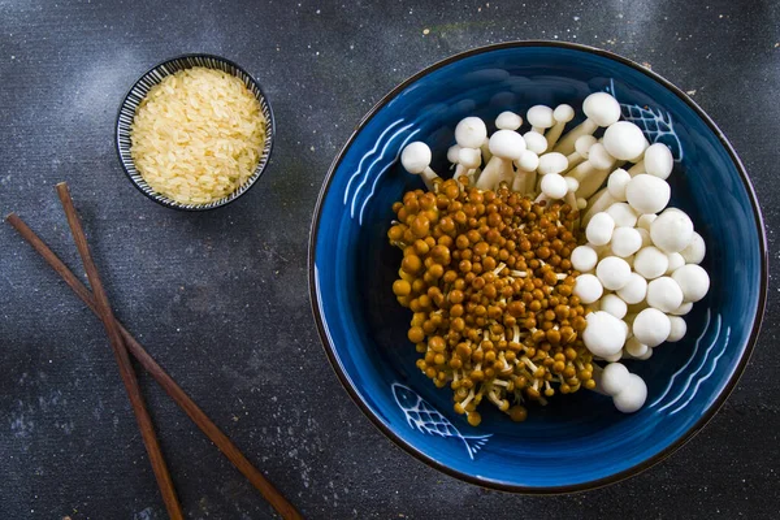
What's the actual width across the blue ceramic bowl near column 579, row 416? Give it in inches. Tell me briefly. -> The breadth of the blue ceramic bowl near column 579, row 416 is about 8 in.
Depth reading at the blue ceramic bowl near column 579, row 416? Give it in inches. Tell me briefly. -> Measured from the camera, the blue ceramic bowl near column 579, row 416 is 18 in away.
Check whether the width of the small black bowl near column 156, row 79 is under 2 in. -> nope
